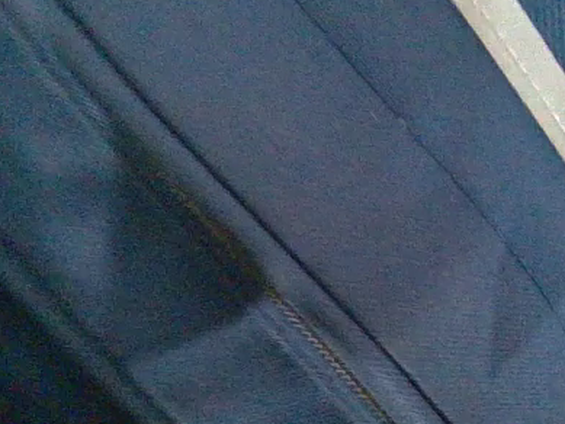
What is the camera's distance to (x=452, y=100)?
0.366 ft

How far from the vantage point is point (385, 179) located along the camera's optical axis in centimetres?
10.7

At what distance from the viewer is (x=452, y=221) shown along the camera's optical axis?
0.112 meters

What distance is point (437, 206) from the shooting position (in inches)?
4.36

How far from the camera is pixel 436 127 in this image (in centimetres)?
11.1

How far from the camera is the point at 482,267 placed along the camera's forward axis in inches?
4.50

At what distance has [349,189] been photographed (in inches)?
4.09

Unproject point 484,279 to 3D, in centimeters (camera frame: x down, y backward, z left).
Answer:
(1.4, -11.4, -4.2)

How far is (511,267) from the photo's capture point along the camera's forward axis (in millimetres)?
117

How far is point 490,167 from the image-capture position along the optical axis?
115 millimetres
